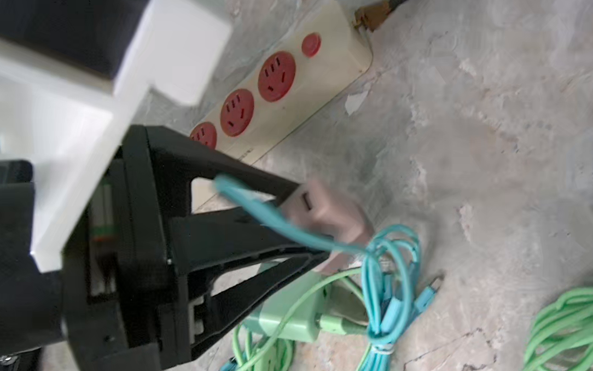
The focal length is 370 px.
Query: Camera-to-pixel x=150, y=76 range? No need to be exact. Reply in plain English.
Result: 11 cm.
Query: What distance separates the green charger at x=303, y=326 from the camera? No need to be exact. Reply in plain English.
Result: Around 22 cm.
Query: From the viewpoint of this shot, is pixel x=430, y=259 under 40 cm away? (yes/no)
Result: yes
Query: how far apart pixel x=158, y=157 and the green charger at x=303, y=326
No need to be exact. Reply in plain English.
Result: I'd say 12 cm.
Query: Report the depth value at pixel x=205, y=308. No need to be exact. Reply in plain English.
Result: Maybe 18 cm.
